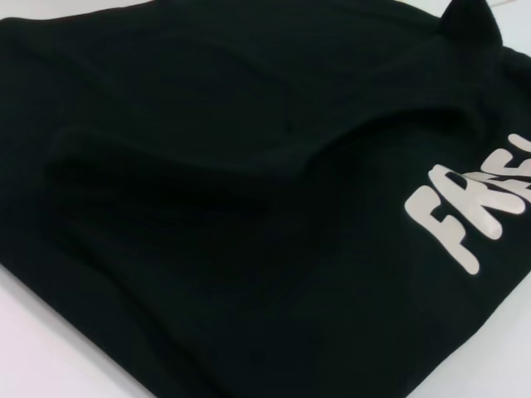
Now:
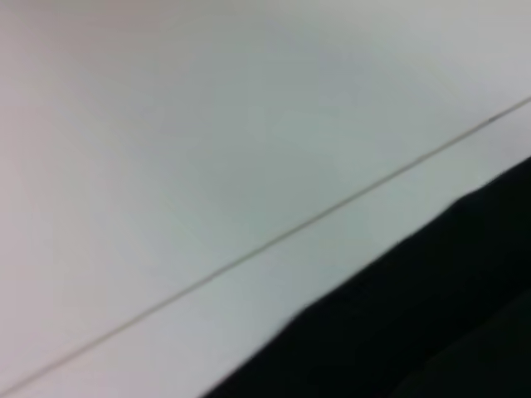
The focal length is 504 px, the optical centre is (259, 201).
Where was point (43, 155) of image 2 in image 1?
out of view
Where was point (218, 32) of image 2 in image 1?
out of view
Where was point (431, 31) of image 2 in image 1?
out of view
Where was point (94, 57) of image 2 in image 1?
out of view
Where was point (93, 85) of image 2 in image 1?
out of view
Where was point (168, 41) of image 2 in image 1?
out of view
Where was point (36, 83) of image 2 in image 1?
out of view
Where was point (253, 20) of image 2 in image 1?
out of view
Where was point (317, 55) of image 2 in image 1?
out of view
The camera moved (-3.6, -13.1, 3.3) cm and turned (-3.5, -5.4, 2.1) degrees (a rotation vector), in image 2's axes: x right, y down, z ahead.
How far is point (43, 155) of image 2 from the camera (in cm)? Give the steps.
In image 1: out of view, so can't triangulate
Estimated depth ≈ 41.9 cm
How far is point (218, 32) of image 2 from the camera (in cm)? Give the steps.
In image 1: out of view, so can't triangulate
Estimated depth ≈ 57.9 cm
